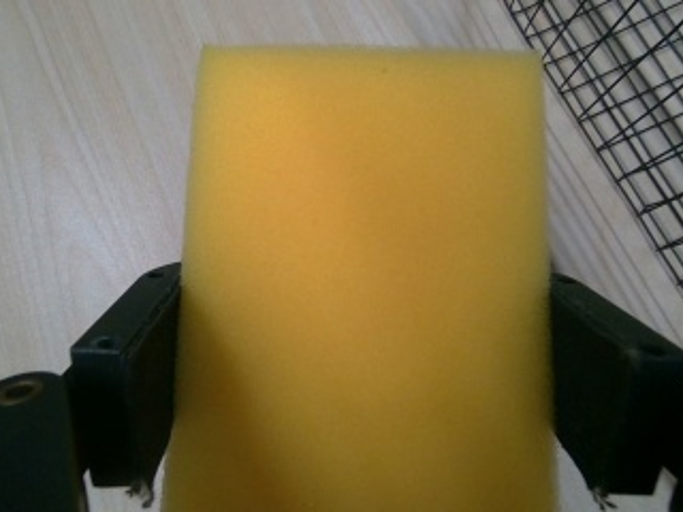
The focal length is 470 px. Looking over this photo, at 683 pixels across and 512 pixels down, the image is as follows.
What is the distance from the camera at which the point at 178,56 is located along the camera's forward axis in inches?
7.13

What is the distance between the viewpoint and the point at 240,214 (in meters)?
0.083

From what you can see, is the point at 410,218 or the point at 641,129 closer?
the point at 410,218

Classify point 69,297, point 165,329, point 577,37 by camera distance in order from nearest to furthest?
point 165,329 < point 69,297 < point 577,37

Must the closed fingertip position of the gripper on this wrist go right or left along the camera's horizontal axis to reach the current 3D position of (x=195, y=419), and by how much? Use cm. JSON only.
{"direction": "left", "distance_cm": 2.6}

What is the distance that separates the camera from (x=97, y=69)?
17.9 centimetres

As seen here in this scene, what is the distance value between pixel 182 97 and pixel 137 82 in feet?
0.066

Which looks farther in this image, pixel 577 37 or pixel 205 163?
pixel 577 37

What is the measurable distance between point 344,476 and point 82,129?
0.165m

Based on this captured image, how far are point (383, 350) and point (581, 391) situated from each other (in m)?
0.032

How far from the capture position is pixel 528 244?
88 millimetres

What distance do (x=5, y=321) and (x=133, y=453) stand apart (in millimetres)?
131

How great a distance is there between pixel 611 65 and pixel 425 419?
0.167 meters

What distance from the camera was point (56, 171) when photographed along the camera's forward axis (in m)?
0.171

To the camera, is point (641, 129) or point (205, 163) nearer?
point (205, 163)

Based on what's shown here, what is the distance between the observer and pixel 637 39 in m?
0.183

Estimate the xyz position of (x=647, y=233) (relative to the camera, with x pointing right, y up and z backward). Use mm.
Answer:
(107, 8, -170)

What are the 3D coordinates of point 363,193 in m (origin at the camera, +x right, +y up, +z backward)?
(0.004, 0.011, -0.085)

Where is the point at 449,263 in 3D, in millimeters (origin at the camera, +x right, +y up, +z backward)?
(19, -1, -85)

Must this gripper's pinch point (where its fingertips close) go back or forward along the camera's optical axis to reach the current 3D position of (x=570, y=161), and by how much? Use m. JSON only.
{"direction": "forward", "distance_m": 0.062}

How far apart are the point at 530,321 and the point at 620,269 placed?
0.335 feet

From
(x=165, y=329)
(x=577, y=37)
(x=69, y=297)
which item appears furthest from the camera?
(x=577, y=37)

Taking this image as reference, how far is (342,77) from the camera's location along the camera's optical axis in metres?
0.087

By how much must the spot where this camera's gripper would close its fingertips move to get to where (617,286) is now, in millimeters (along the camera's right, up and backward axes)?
(94, -4, -53)

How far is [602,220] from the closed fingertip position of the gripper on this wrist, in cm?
11.0

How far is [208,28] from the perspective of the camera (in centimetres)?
18.4

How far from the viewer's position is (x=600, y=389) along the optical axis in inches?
2.90
